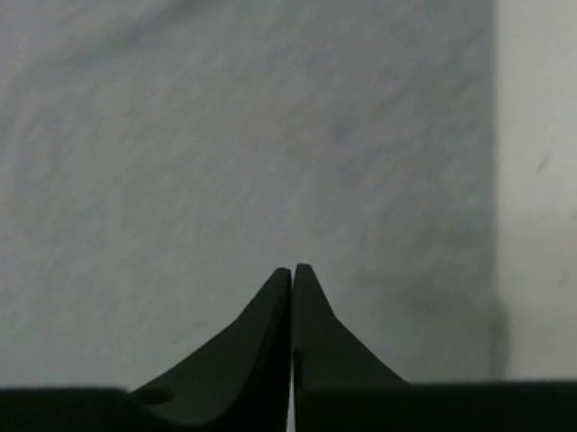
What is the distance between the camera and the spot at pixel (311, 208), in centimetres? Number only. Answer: 26.1
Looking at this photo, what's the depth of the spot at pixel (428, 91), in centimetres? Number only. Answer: 23.1
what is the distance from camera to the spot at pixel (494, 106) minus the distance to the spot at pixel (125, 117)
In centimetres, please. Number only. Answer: -10.5
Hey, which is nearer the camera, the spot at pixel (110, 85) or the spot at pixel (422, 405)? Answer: spot at pixel (422, 405)
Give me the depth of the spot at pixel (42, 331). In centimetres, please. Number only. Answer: 36.6
